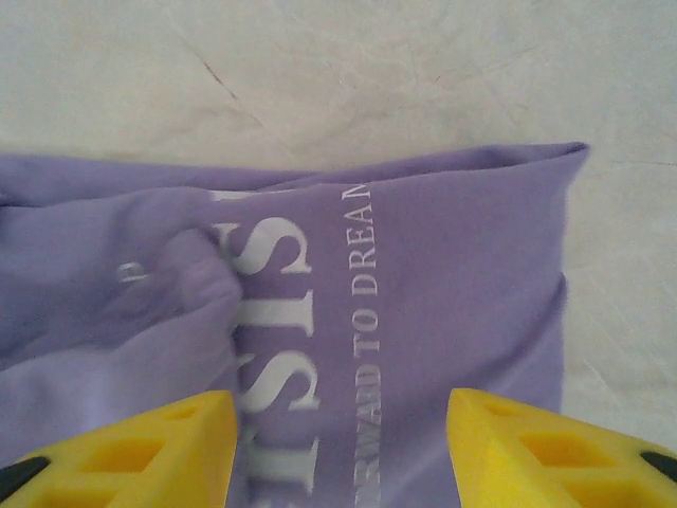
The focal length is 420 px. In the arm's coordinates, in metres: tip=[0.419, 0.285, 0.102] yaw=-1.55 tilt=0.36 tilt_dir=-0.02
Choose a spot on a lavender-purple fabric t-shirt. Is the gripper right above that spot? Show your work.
Lavender-purple fabric t-shirt: pixel (428, 304)
Where the gripper would land: (336, 339)
Offset right in the picture ≈ 0.032 m
Offset up in the picture ≈ 0.013 m
Picture right, in the arm's axes = (cos(yaw), sin(yaw)) = (cos(-1.55), sin(-1.55)) = (0.021, -1.000)
Picture up, in the arm's axes = (-sin(yaw), cos(yaw)) = (1.000, 0.021)
Move = offset right * picture right + offset up * picture up = 0.032 * (0.021, -1.000) + 0.013 * (1.000, 0.021) = (0.014, -0.032) m
New position = tip + move = (0.419, 0.285) + (0.014, -0.032) = (0.433, 0.253) m
Distance to move = sqrt(0.014^2 + (-0.032)^2) = 0.035 m
Lined up (within 0.02 m)? 0.035 >= 0.02, so no
